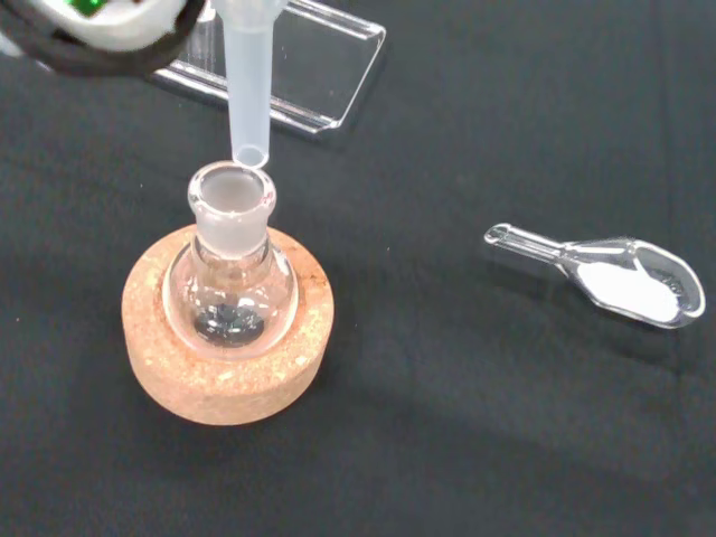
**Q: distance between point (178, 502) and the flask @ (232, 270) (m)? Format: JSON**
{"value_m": 0.086}

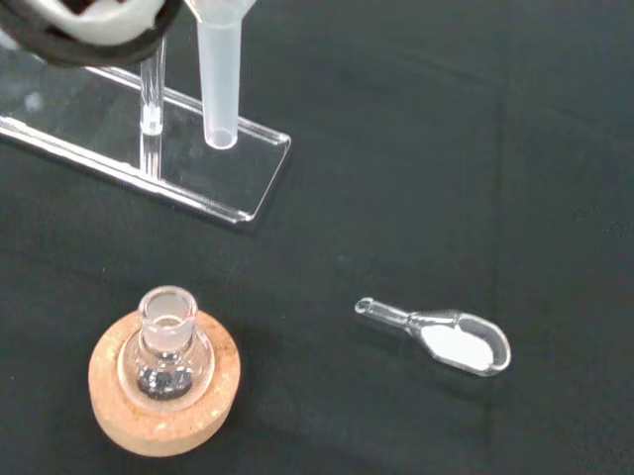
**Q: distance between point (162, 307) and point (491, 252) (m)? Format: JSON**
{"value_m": 0.288}

